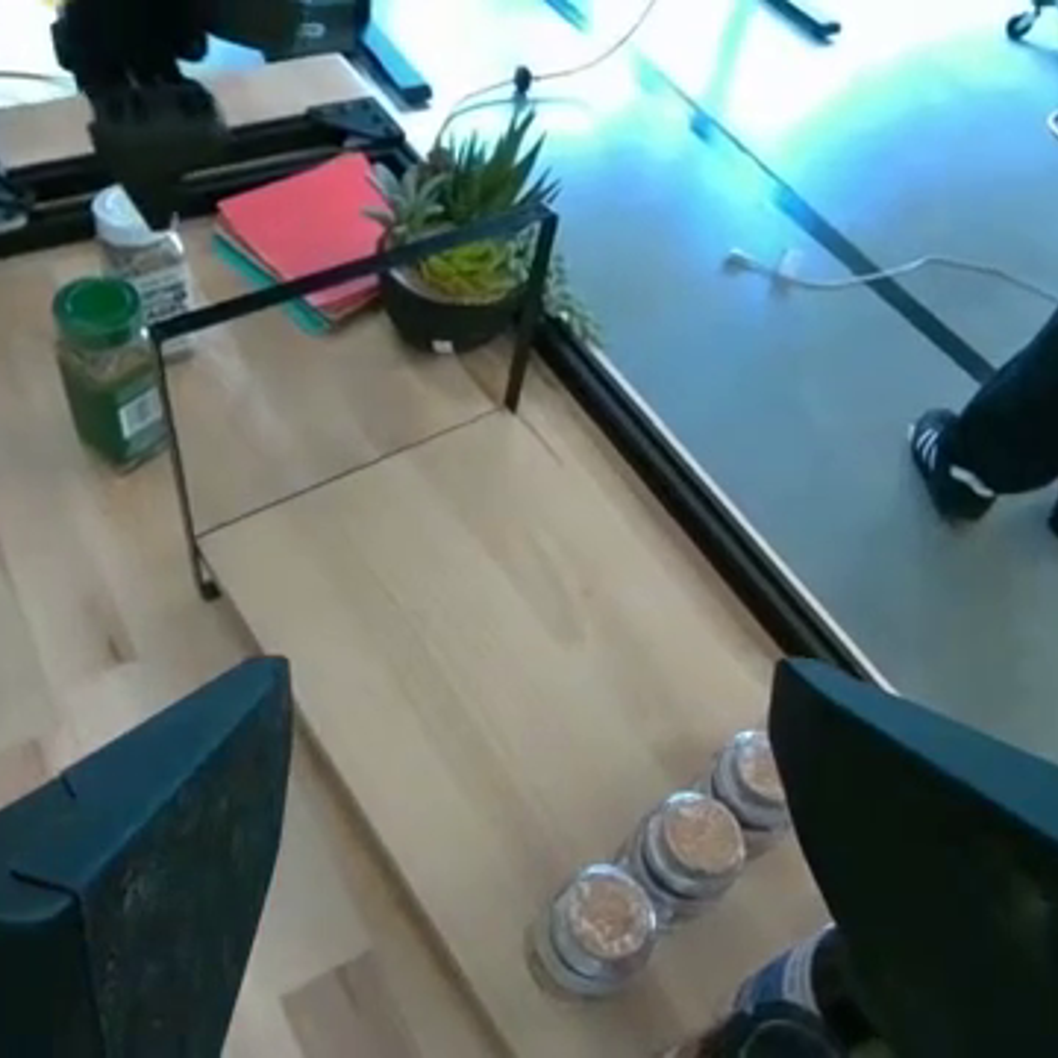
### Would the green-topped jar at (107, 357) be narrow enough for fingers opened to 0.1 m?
Yes

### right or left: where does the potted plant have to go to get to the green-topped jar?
left

